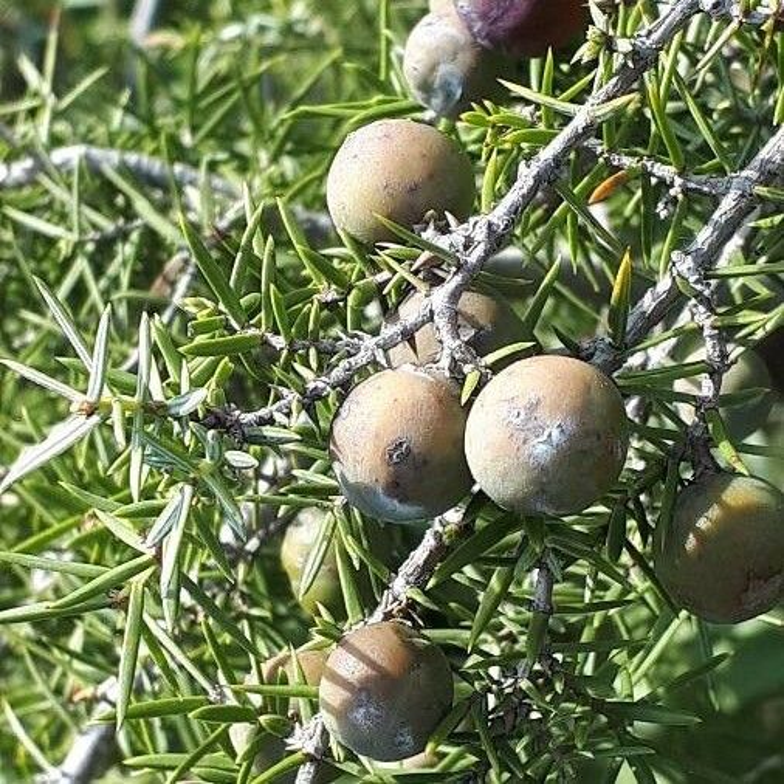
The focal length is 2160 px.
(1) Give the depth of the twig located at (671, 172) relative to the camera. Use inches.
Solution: 8.2 inches.
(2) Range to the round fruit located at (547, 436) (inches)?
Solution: 7.1 inches.
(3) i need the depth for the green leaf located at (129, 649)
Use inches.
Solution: 7.7 inches.
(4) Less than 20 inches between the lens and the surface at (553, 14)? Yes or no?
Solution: Yes.
